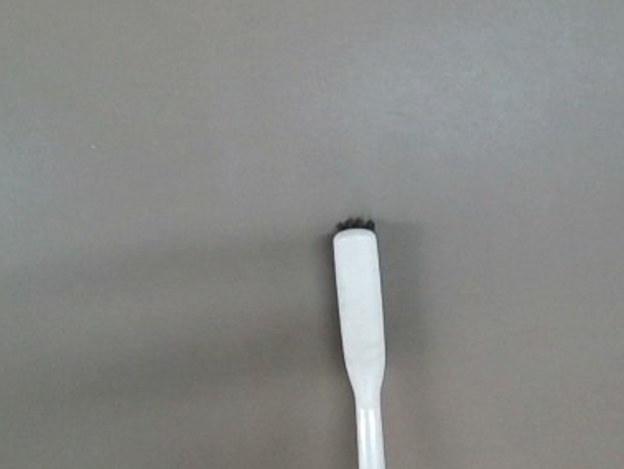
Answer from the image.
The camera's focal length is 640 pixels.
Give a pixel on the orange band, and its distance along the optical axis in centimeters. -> Not in frame
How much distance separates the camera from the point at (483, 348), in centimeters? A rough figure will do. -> 61 cm
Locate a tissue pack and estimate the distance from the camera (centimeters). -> Not visible
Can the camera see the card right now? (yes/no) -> No
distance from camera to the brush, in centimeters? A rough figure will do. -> 58 cm
